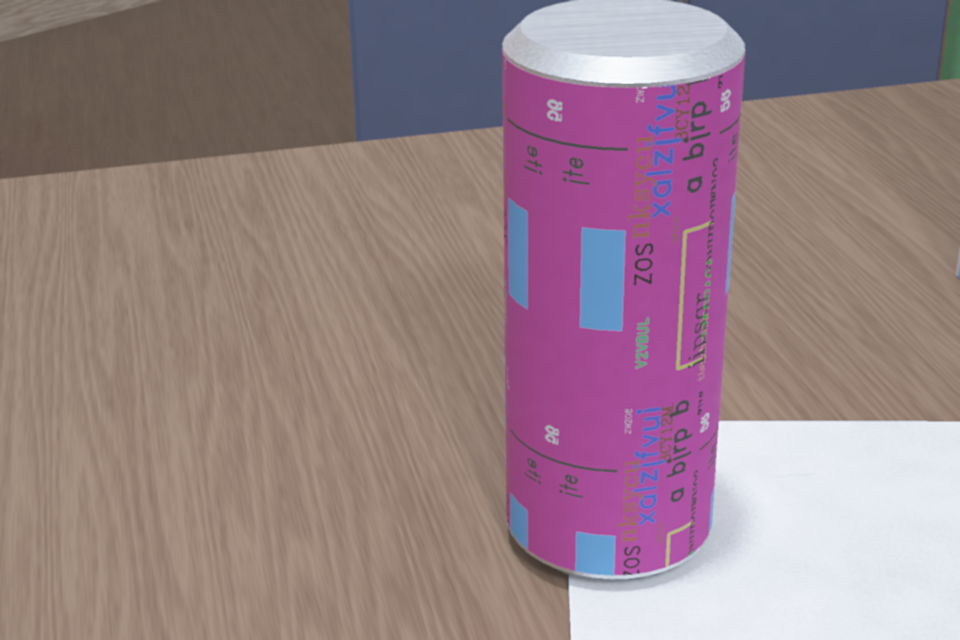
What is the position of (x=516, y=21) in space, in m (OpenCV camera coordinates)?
(0.041, -0.338, 1.690)

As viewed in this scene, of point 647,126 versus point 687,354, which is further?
point 687,354

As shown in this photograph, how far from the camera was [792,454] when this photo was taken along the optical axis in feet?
1.372

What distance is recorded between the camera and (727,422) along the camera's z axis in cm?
43.4

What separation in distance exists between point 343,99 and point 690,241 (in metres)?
2.409

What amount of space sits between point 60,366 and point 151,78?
7.973ft

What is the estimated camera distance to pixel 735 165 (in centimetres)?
33.2

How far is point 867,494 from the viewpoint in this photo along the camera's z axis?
400 millimetres

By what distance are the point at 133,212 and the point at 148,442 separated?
0.171m

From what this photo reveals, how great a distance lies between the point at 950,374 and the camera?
18.10 inches

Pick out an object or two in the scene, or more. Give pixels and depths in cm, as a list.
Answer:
- can (616, 279): 32.5 cm

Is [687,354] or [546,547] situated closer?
[687,354]

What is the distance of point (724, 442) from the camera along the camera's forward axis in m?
0.424

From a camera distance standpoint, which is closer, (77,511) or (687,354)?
(687,354)

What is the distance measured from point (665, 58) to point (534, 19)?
38 millimetres

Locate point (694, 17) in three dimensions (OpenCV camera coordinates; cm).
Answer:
(4.8, -6.7, 33.1)

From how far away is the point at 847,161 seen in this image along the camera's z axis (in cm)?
61.5

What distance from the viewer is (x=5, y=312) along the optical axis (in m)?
0.506
